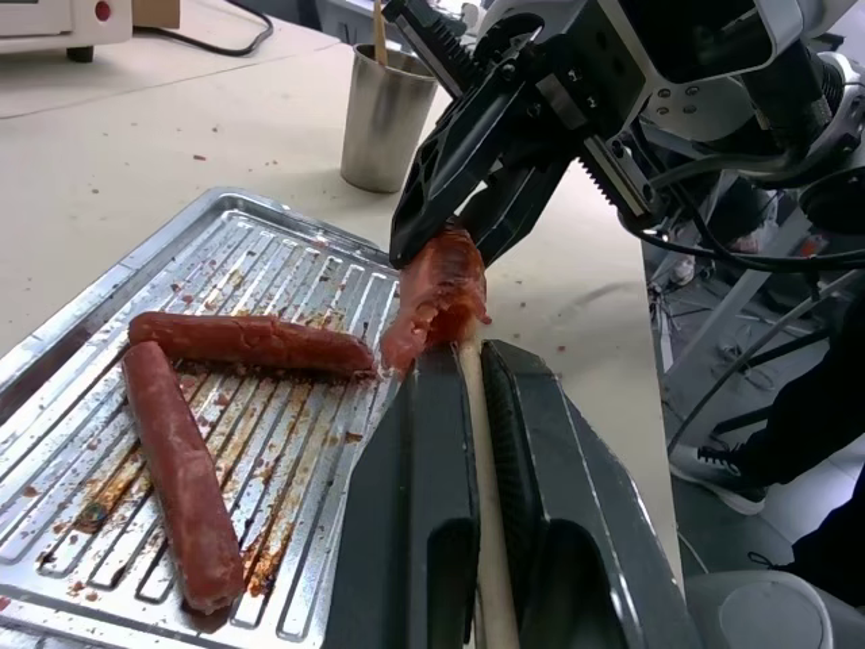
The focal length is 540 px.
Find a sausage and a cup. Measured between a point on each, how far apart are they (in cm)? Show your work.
Sausage: at (203, 540), depth ≈ 14.3 cm
Cup: at (388, 98), depth ≈ 34.8 cm
Gap in the image plane ≈ 21.0 cm
Depth gap = 34.8 - 14.3 = 20.5 cm
Straight-line distance = √(gap in the image plane² + depth gap²) = √(21.0² + 20.5²) = 29.3 cm
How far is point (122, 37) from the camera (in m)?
0.423
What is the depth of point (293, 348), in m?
0.211
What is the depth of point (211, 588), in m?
0.136
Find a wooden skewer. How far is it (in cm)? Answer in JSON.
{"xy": [380, 54], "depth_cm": 35.4}
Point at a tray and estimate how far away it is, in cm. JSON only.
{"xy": [85, 561], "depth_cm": 14.1}
